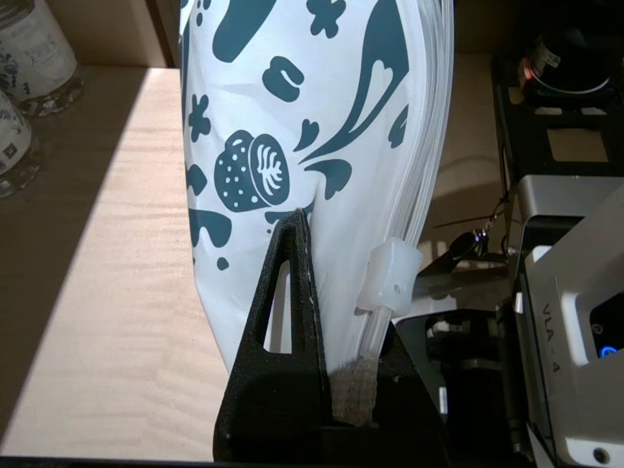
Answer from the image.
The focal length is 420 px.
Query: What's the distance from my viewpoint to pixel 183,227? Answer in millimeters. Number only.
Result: 287
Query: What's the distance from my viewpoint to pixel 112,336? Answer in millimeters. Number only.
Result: 248
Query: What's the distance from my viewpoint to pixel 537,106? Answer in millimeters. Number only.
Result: 539
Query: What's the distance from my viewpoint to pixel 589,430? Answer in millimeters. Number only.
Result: 335
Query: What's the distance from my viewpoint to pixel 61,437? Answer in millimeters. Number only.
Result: 220
